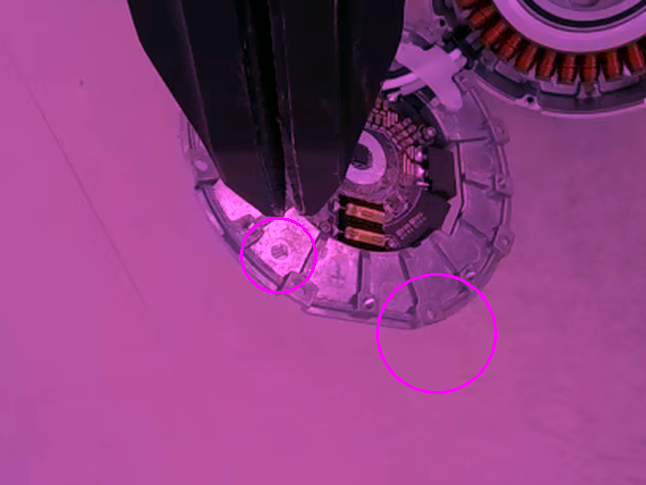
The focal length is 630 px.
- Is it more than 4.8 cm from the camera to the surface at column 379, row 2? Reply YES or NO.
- YES
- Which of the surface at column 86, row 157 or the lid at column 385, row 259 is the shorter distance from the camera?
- The lid at column 385, row 259
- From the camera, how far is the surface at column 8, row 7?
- Around 26.6 cm
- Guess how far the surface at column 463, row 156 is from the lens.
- Around 14.3 cm
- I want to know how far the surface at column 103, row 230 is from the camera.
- Around 28.9 cm
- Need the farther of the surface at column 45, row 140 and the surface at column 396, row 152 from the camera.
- The surface at column 45, row 140
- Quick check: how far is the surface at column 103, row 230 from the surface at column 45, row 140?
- Around 4.6 cm
